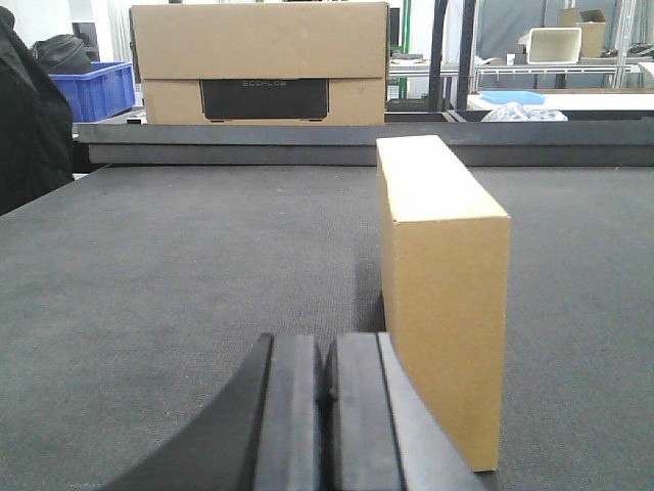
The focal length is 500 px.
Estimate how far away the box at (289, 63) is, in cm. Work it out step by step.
Physical size ≈ 45.7 cm
Opposite edges: (139, 63), (386, 63)
Apparent size = 386 - 139 = 247 px
Depth = focal length * physical size / apparent size = 500 * 45.7 / 247 = 92.5 cm
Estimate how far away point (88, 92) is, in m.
1.47
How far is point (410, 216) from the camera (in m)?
0.25
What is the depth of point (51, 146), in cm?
105.4
